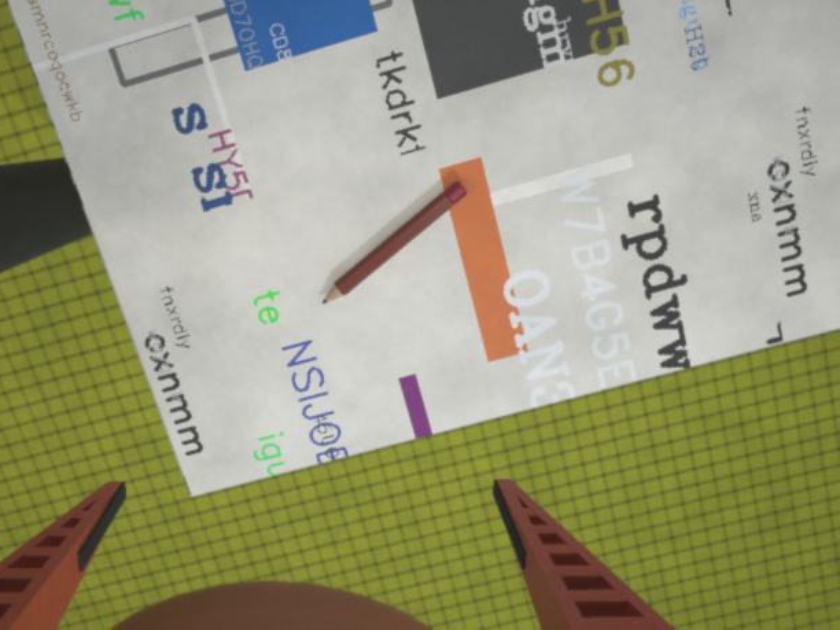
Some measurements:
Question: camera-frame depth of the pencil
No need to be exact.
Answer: Approx. 39 cm

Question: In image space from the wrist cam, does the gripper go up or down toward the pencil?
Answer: Up

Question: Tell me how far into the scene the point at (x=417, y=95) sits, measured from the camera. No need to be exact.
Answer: Approx. 38 cm

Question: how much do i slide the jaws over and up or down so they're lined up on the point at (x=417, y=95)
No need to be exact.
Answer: Right 5 cm; up 10 cm

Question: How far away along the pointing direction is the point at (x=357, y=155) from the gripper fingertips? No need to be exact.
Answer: Approx. 25 cm

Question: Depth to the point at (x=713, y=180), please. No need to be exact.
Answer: Approx. 39 cm

